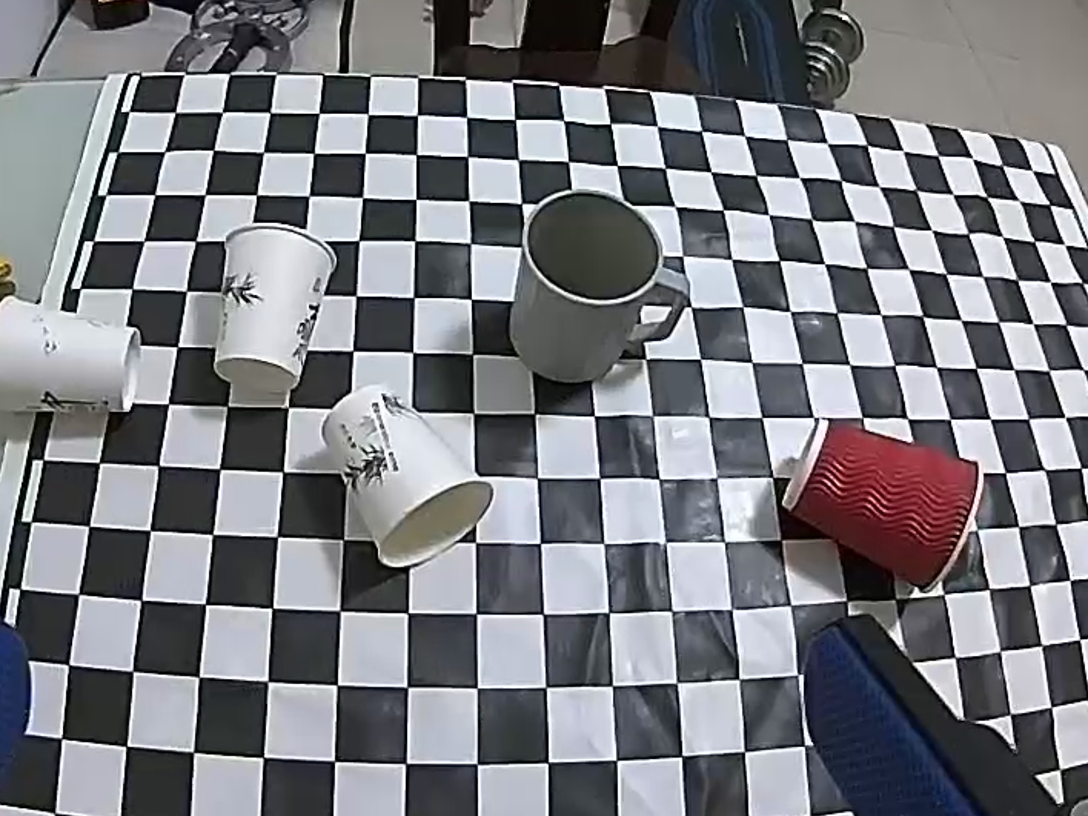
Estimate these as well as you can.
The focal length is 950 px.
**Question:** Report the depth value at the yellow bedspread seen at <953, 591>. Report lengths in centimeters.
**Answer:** There isn't a yellow bedspread in this view.

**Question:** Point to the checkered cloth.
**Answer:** <560, 779>

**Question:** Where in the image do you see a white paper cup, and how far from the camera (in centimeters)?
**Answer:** <406, 475>, 51.5 cm

